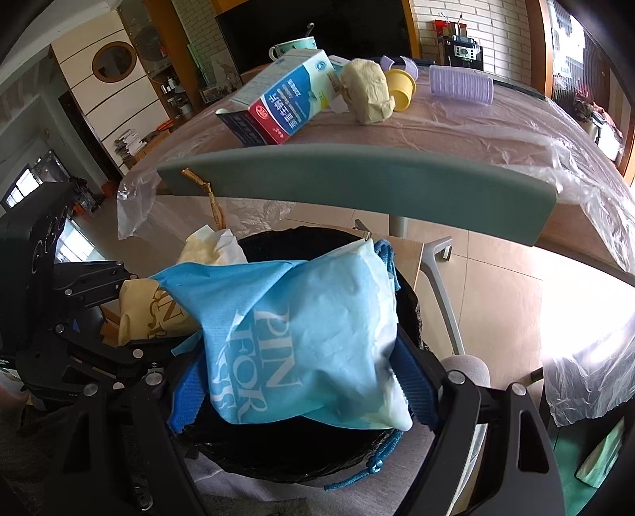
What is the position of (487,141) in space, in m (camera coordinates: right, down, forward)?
(0.133, -0.092, 0.124)

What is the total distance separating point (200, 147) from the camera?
0.23 m

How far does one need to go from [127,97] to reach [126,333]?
2896 mm

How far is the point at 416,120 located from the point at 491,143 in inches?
2.52

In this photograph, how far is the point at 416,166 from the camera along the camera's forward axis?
0.10 meters

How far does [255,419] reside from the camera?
0.09 metres

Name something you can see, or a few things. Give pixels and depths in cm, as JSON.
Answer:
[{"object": "yellow paper ball", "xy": [367, 95], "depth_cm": 13.4}, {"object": "plastic-covered table", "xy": [457, 127], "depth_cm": 14.1}, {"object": "crumpled blue paper bag", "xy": [302, 334], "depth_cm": 8.7}, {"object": "blue carton", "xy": [282, 103], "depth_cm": 14.7}]

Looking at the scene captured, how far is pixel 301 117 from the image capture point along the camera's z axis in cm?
16.5

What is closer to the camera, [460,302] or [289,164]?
[289,164]

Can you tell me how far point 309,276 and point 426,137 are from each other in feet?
0.43

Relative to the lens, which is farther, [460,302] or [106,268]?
[460,302]

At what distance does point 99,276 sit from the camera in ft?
0.49

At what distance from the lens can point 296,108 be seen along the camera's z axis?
0.16m

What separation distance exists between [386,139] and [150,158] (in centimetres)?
33.3

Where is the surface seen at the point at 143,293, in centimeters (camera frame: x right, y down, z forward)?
(-11.3, 1.8, 14.4)

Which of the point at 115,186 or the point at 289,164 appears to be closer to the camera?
the point at 289,164

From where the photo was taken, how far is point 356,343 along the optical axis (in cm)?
8.8

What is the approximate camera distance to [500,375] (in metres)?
0.62
